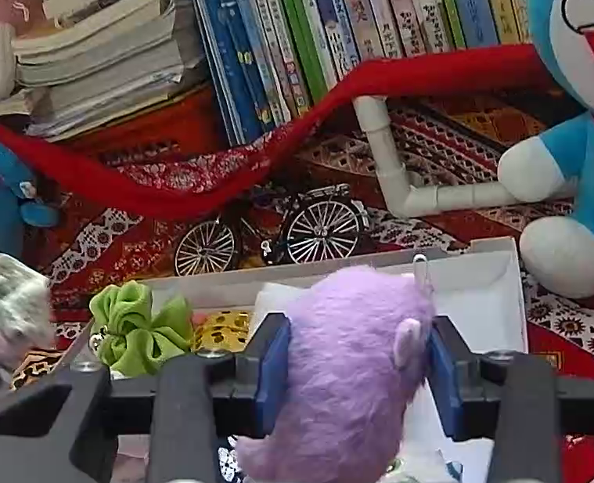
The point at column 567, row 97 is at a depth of 0.402 meters.
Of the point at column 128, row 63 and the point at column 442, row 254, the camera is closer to the point at column 442, row 254.
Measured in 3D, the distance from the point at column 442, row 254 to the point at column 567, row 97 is 0.167 meters.
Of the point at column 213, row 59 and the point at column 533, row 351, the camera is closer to the point at column 533, row 351.
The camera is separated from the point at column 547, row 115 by 0.424 meters.
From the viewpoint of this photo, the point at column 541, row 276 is 0.319 meters away.
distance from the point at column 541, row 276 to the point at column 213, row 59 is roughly 0.330 meters
